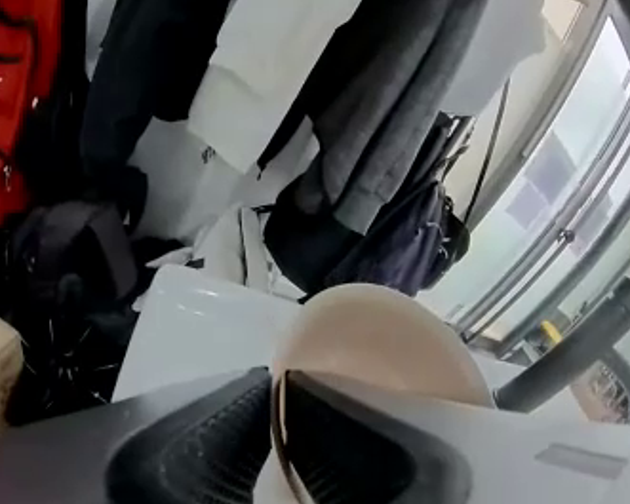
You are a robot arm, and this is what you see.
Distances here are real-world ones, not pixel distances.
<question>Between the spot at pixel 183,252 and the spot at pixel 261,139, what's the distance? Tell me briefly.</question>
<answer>I get 43.2 cm.</answer>
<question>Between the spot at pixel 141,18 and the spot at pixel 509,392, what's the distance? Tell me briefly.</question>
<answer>I get 61.8 cm.</answer>
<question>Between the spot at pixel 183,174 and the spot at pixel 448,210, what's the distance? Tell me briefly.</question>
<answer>I get 74.6 cm.</answer>
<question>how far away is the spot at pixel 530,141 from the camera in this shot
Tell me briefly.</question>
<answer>Somewhere near 127.2 cm.</answer>
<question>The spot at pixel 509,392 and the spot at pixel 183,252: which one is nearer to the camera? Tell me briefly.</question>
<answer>The spot at pixel 509,392, I think.</answer>
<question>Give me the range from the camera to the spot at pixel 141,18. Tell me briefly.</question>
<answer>Around 25.6 cm.</answer>
